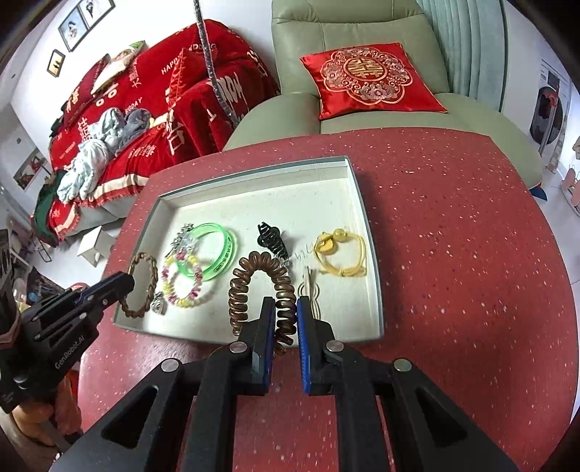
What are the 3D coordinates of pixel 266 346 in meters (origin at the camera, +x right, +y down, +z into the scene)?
(-0.007, 0.038, 0.080)

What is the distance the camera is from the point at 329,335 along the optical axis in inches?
3.50

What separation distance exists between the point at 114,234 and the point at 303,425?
1766 millimetres

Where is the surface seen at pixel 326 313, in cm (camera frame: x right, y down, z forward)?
(3.8, 5.8, 19.1)

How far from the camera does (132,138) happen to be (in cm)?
96.1

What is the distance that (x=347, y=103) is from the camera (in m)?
0.53

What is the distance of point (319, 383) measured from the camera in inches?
2.56

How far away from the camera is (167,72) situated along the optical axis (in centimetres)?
88.7

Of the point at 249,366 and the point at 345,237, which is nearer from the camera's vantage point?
the point at 249,366

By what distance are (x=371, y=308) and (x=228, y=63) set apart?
1212 mm

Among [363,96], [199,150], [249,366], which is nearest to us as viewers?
[249,366]

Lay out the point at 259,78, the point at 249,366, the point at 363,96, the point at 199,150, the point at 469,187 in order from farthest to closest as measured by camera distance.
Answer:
1. the point at 259,78
2. the point at 199,150
3. the point at 363,96
4. the point at 469,187
5. the point at 249,366

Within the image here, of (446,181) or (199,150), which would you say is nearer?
(446,181)

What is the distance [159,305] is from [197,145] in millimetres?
630

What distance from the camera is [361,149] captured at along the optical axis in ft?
1.00

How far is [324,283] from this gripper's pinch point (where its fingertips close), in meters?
0.09

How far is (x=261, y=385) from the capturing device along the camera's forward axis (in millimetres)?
65

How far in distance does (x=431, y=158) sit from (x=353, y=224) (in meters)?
0.19

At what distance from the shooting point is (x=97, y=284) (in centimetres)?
14.4

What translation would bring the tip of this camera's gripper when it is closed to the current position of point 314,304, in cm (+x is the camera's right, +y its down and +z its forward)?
(2.7, 1.4, 6.8)

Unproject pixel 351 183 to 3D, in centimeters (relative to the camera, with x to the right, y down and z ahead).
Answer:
(7.9, -7.5, 24.6)

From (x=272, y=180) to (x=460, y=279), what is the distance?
25.5 cm

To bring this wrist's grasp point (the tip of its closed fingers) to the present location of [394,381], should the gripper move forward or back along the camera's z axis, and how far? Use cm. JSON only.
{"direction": "back", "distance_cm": 7.1}

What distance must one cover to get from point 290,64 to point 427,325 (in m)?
0.99

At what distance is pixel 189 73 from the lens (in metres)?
0.62

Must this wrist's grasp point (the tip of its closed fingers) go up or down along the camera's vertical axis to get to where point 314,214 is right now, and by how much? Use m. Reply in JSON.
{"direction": "up", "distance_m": 0.075}
